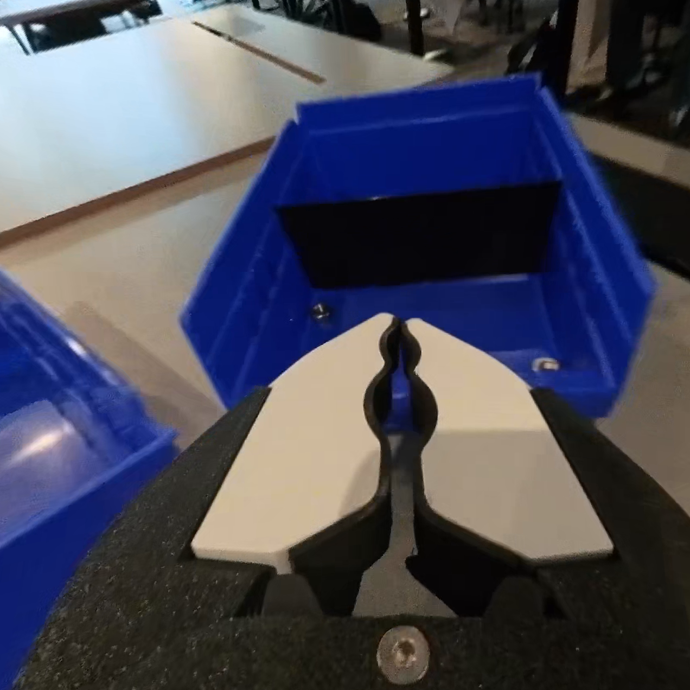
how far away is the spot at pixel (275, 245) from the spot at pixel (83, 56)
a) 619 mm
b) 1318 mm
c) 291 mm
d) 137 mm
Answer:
b)
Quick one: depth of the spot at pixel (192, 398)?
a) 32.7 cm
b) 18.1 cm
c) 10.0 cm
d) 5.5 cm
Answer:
a)
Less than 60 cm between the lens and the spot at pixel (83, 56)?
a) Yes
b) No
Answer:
b)
